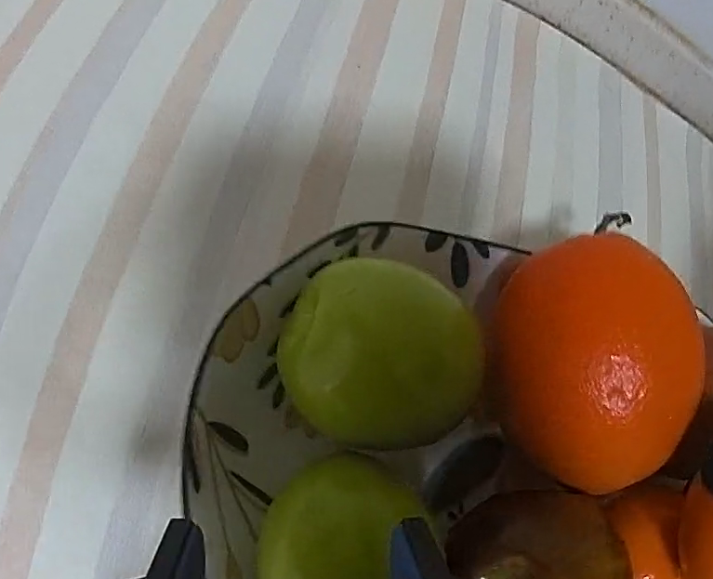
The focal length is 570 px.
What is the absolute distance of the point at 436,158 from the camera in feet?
0.803

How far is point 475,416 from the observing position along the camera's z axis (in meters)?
0.207

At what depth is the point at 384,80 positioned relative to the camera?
0.249m

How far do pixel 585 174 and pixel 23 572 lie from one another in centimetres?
30.4

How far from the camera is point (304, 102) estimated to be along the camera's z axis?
0.231 m

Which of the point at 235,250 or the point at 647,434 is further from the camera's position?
the point at 235,250

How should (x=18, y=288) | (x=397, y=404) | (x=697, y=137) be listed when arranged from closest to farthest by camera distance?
(x=397, y=404) < (x=18, y=288) < (x=697, y=137)

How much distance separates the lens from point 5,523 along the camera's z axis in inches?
5.84

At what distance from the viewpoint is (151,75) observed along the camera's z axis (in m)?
0.212

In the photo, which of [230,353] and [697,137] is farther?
[697,137]

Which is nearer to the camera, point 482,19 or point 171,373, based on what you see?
point 171,373

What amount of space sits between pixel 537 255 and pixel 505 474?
0.085 meters

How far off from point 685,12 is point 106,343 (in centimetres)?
35.4

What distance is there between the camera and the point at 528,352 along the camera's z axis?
16.3 cm

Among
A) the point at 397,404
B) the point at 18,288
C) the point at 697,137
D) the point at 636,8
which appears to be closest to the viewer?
the point at 397,404

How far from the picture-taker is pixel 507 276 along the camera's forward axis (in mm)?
208

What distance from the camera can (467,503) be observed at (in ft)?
0.646

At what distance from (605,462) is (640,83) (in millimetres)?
278

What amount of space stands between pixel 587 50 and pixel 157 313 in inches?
11.41

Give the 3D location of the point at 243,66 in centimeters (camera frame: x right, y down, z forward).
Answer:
(-4.5, -9.6, 22.6)

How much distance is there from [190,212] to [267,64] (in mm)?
79

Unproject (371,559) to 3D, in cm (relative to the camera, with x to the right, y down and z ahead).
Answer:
(0.5, 6.8, 13.3)

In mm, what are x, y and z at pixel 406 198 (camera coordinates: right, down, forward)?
(21, -38, 233)
